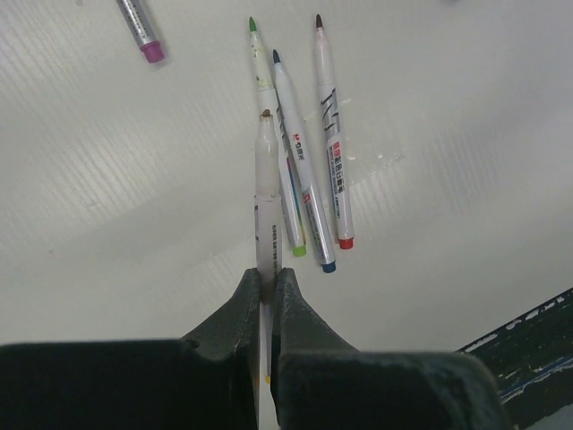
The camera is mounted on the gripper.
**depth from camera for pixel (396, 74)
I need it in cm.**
The camera is 20.4 centimetres from pixel (396, 74).

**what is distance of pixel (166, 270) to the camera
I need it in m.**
Roughly 0.212 metres.

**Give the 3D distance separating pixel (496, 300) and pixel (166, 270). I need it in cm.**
My estimate is 24.6 centimetres.

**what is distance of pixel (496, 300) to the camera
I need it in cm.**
That's 27.1 centimetres.

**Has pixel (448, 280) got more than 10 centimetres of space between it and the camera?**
yes

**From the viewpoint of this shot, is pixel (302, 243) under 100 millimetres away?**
no

